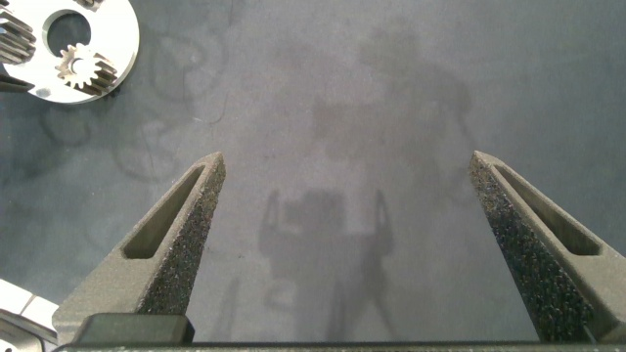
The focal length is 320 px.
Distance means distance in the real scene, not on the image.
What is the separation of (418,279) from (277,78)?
251 millimetres

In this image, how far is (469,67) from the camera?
330 mm

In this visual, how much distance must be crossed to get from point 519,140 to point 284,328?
309 mm

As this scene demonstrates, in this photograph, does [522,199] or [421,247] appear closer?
[522,199]

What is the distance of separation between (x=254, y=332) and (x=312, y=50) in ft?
0.971

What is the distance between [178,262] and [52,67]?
1.165 ft

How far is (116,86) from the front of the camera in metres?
0.330

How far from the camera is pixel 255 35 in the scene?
13.05 inches

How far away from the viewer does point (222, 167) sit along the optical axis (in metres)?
0.125

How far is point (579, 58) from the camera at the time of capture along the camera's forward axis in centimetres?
33.0

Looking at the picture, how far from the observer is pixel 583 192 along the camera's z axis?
325mm

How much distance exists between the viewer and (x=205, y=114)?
0.328 meters

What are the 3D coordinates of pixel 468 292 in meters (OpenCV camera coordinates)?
(0.153, 0.118, 0.321)

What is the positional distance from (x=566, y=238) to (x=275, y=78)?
0.293 m

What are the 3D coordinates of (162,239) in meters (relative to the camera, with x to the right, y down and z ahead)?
(-0.045, 0.018, 0.092)

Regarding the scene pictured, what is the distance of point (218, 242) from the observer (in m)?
0.323

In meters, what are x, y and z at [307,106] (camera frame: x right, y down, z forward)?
(-0.010, -0.073, 0.328)

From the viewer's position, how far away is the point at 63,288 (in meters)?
0.321

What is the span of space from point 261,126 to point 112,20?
18.9cm

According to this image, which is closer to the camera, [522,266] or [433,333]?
[522,266]
